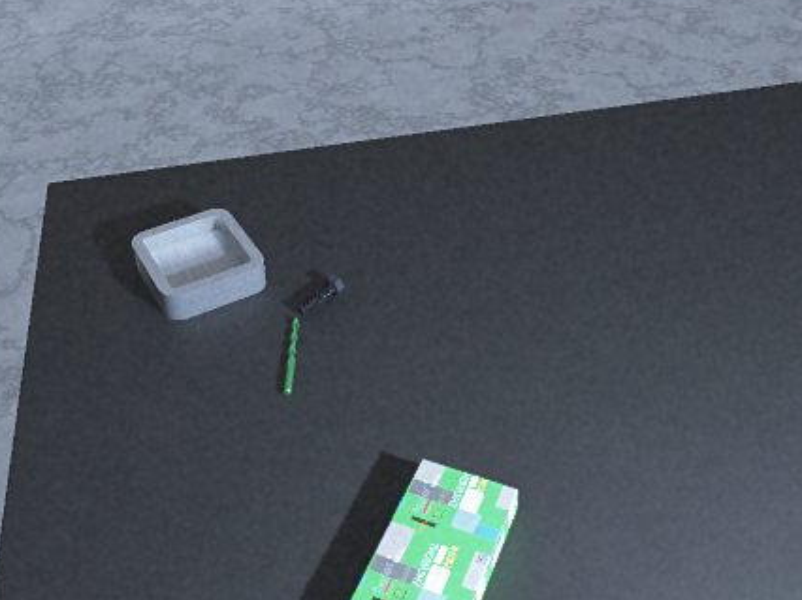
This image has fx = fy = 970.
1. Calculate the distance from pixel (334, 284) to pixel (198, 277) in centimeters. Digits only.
10.1
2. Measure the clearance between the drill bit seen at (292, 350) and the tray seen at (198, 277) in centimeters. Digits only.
4.5
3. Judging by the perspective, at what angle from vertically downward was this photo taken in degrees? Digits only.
49
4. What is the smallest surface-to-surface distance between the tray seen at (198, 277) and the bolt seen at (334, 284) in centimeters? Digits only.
3.9
